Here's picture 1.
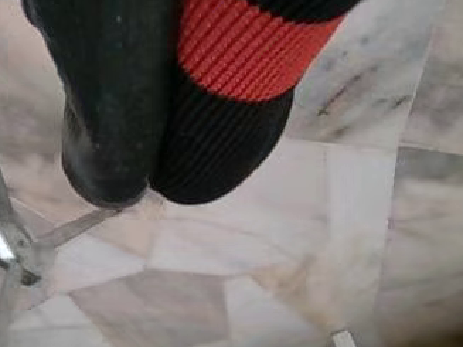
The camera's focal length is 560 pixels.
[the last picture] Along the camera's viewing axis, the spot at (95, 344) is 107.4 centimetres out.
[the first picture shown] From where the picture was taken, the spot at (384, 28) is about 81.3 centimetres away.
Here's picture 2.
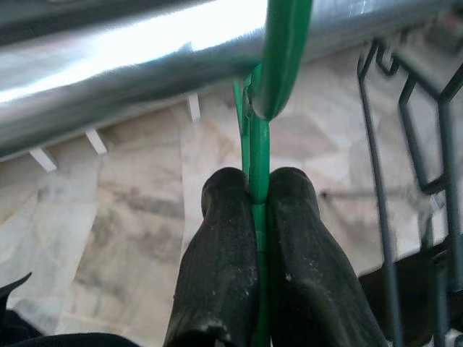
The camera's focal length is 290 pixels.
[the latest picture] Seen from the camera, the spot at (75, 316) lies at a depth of 77.3 centimetres.
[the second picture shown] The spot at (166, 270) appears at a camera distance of 83.5 centimetres.
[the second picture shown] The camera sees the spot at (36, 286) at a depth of 82.3 centimetres.
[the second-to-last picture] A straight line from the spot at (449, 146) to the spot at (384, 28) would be 25.2 centimetres long.
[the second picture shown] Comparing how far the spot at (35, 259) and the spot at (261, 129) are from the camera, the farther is the spot at (35, 259).
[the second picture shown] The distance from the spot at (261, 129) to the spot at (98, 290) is 89.1 centimetres.
